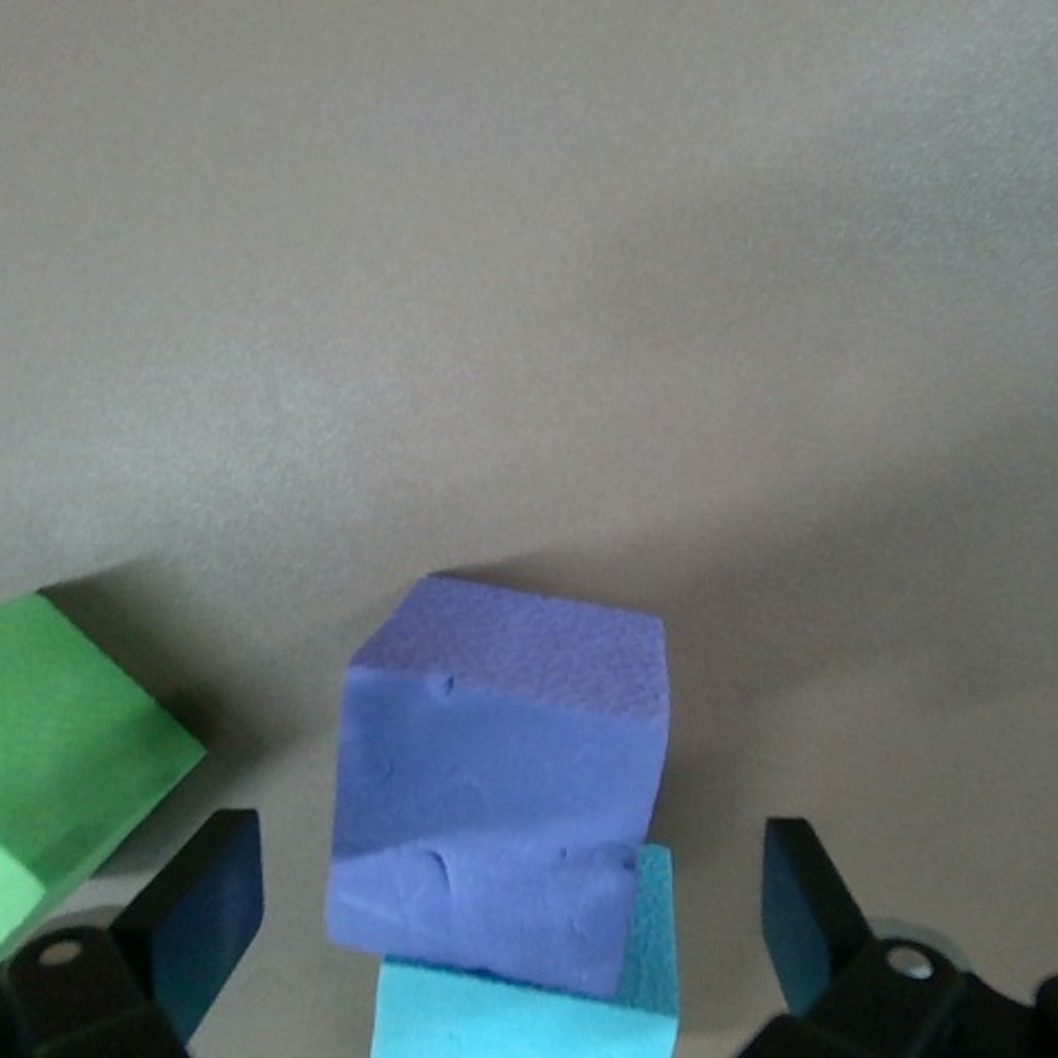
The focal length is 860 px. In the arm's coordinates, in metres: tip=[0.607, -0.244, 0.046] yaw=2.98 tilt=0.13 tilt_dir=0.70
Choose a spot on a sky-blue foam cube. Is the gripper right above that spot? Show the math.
Sky-blue foam cube: at (530, 1003)
Spot straight below the gripper: (513, 861)
Offset right in the picture ≈ 0.004 m
Offset up in the picture ≈ -0.028 m
Picture right, in the arm's axes = (cos(yaw), sin(yaw)) = (cos(2.98), sin(2.98)) = (-0.987, 0.161)
Picture up, in the arm's axes = (-sin(yaw), cos(yaw)) = (-0.161, -0.987)
Move = offset right · picture right + offset up · picture up = 0.004 · (-0.987, 0.161) + (-0.028) · (-0.161, -0.987) = (0.001, 0.028) m
New position = tip + move = (0.607, -0.244) + (0.001, 0.028) = (0.608, -0.216) m
Distance to move = √(0.001² + 0.028²) = 0.028 m
Lined up (within 0.02 m)? 0.028 ≥ 0.02, so no
